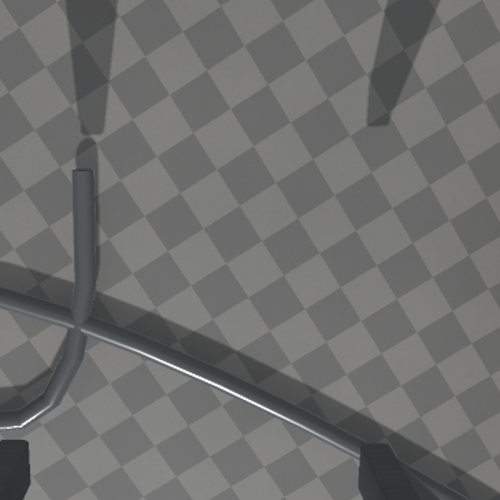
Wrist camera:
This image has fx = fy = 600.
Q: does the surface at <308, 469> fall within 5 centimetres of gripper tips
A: No
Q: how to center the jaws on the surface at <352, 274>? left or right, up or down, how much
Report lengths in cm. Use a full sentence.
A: The in-plane displacement between the gripper axis and the surface at <352, 274> amounts to 4.5 centimetres right and 2.6 centimetres up.
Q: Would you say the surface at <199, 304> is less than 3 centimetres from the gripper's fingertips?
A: No
